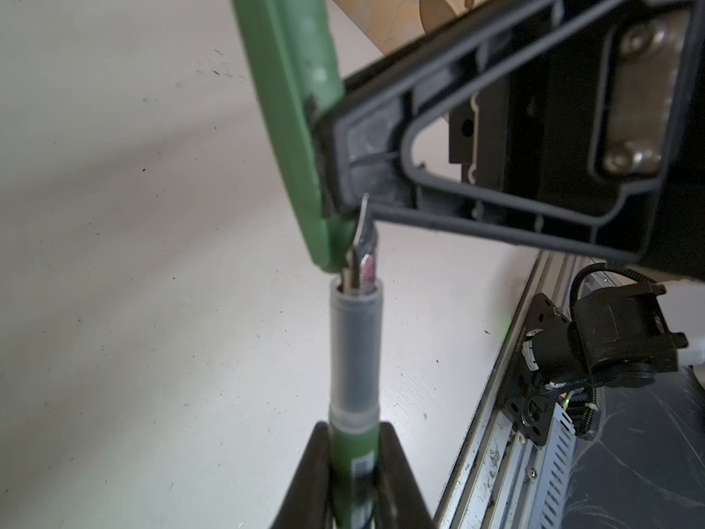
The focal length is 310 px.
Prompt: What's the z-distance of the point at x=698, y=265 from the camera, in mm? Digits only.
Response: 66

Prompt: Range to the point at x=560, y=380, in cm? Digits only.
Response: 37.3

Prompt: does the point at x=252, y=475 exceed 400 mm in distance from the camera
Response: Nope

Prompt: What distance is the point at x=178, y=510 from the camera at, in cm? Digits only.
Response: 21.5

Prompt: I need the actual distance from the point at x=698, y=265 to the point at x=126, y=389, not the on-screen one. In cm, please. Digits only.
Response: 30.3

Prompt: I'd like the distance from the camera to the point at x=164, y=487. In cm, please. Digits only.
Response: 21.7

